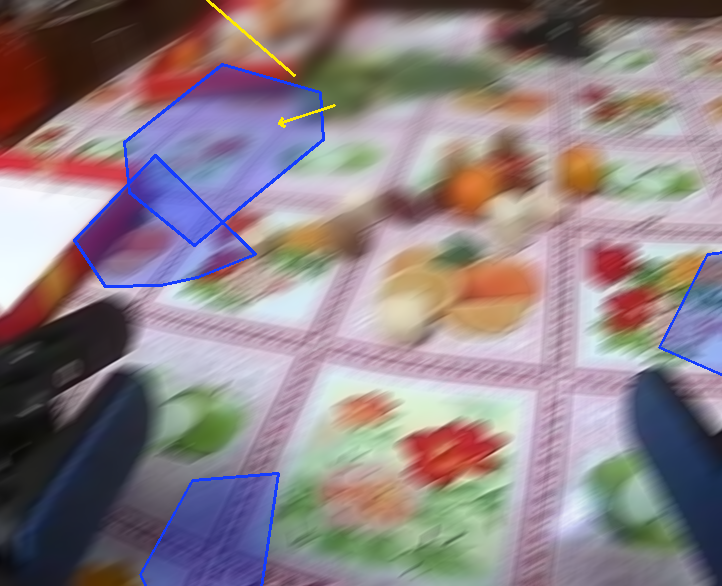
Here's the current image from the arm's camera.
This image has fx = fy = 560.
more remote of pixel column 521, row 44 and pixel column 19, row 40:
pixel column 19, row 40
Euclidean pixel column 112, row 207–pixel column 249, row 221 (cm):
10.2
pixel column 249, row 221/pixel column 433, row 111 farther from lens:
pixel column 433, row 111
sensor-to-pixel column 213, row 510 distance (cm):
22.2
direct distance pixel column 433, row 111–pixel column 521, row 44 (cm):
19.2
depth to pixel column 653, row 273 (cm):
29.2
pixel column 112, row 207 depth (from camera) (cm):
37.0
